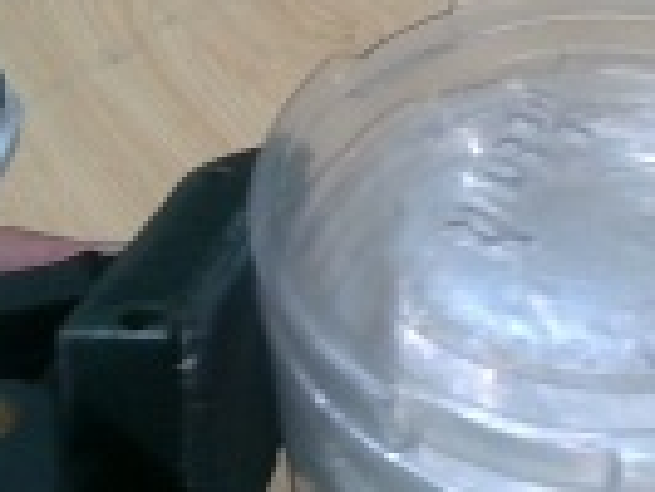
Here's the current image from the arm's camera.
**Question:** Distance of pixel (155, 41) from the lens?
a: 9.7 cm
b: 95.6 cm
c: 20.8 cm
d: 44.5 cm
**Answer:** d

**Question:** Find the depth of pixel (416, 253).
a: 17.4 cm
b: 8.3 cm
c: 36.8 cm
**Answer:** b

**Question:** What depth does the camera see pixel (233, 27) at?
a: 91.4 cm
b: 44.5 cm
**Answer:** b

**Question:** Please determine how far apart pixel (416, 253) and pixel (539, 218) are.
**Answer:** 1.0 cm.

**Question:** Depth to pixel (401, 233), please.
a: 12.6 cm
b: 18.9 cm
c: 8.4 cm
**Answer:** c

**Question:** What's the range from the camera to pixel (539, 164)?
a: 2.0 cm
b: 8.7 cm
c: 5.3 cm
d: 3.3 cm
**Answer:** b

**Question:** What is the distance between the camera and pixel (588, 189)?
a: 8.5 cm
b: 35.7 cm
c: 17.4 cm
**Answer:** a

